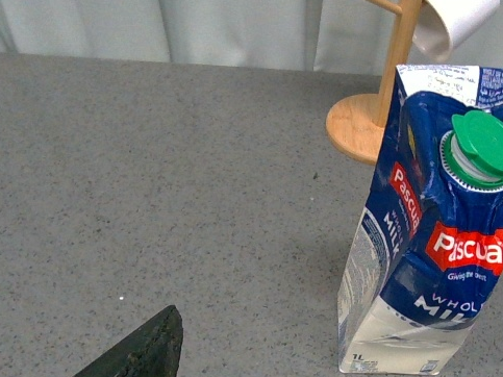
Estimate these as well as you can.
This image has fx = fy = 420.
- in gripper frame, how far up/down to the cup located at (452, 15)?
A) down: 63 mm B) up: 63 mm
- B
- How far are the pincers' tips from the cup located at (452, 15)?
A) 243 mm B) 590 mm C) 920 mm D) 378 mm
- D
